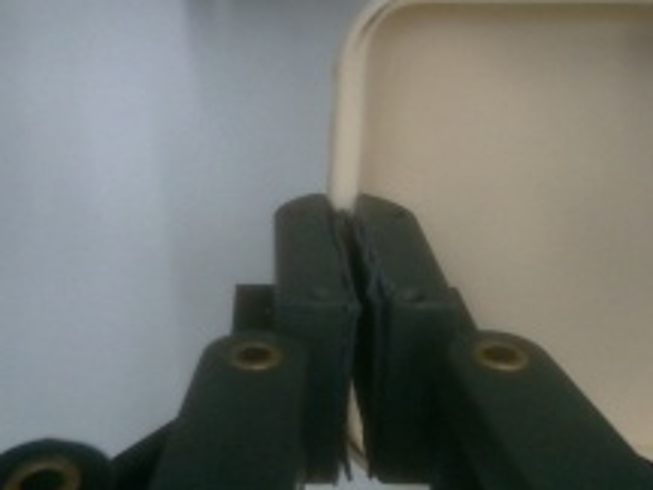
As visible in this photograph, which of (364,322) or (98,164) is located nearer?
(364,322)

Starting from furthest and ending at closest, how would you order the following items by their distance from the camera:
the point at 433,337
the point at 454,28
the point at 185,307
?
the point at 185,307, the point at 454,28, the point at 433,337

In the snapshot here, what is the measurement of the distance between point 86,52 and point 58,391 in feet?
0.386

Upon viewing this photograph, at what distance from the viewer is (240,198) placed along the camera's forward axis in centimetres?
20.9

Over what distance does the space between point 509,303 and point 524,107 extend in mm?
42

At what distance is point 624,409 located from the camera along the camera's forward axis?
0.455 feet

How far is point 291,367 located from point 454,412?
0.056ft

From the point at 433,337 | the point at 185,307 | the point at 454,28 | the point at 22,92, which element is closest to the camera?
the point at 433,337

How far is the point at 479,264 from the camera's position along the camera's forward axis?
140 mm

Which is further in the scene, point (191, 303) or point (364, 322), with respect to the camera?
point (191, 303)

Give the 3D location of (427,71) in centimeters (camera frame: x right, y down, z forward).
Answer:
(2.1, -3.7, 13.8)

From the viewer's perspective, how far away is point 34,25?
227mm

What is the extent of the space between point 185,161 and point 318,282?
0.141 metres

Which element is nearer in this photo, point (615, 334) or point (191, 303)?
point (615, 334)

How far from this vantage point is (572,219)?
14.3 centimetres

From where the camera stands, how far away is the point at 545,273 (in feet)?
0.464

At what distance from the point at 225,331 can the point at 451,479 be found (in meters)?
0.129

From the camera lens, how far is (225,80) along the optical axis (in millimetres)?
225

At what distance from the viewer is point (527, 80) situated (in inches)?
5.56

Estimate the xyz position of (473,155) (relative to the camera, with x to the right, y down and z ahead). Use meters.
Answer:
(0.031, -0.019, 0.140)

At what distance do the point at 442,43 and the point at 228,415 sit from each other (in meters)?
0.102

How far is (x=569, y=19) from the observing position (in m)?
0.141

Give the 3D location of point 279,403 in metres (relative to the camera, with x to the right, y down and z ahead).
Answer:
(-0.005, 0.015, 0.064)
